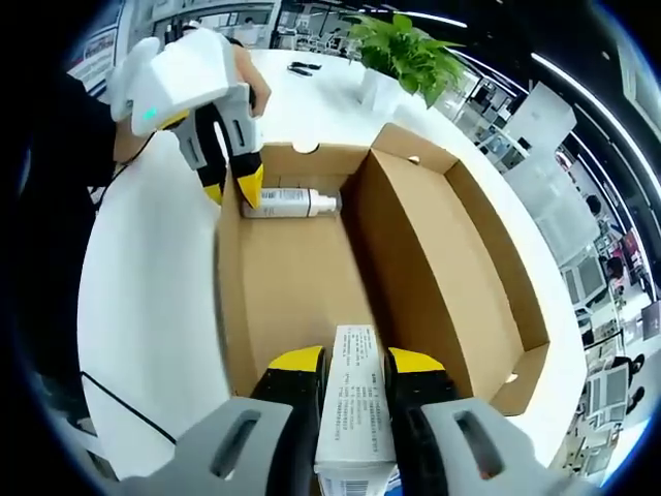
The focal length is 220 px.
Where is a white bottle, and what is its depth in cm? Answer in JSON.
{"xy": [281, 202], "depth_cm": 24.0}
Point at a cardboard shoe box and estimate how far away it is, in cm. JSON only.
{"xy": [418, 262], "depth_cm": 18.9}
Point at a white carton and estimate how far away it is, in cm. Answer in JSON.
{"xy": [349, 413], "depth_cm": 7.0}
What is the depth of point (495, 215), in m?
0.256
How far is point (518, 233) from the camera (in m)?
0.486
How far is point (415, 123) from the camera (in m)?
0.620
